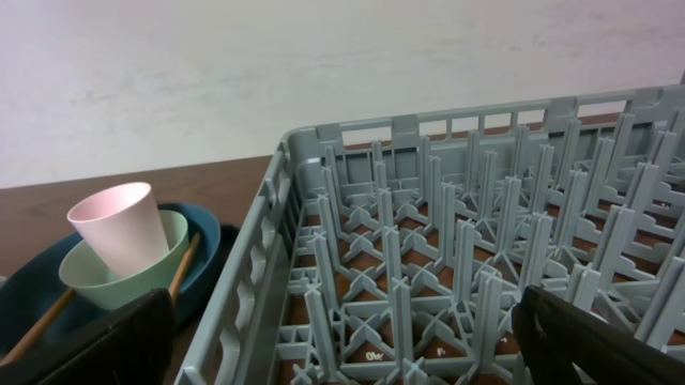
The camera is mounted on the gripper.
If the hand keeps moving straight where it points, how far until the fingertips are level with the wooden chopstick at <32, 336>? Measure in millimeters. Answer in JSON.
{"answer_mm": 117}
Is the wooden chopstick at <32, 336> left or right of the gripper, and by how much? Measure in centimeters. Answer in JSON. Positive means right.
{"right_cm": -23.1}
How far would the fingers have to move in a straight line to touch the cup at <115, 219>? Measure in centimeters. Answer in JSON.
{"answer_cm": 29.8}
